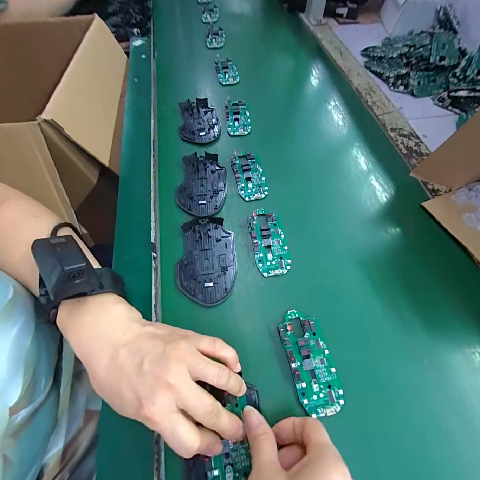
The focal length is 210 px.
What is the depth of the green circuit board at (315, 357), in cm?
22.5
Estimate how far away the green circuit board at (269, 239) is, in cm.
28.7
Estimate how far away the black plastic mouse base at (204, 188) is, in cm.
32.9
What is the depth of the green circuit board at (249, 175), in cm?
33.3
